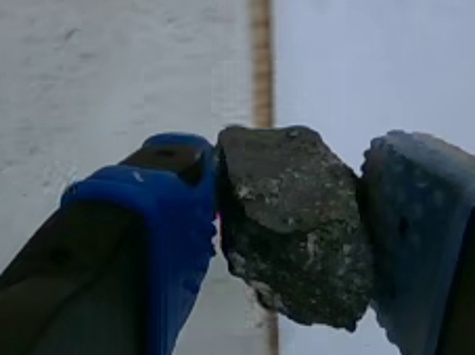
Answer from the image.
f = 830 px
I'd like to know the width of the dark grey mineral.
The real width of the dark grey mineral is roughly 0.9 inches.

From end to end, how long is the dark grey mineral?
The actual length of the dark grey mineral is close to 1.2 inches.

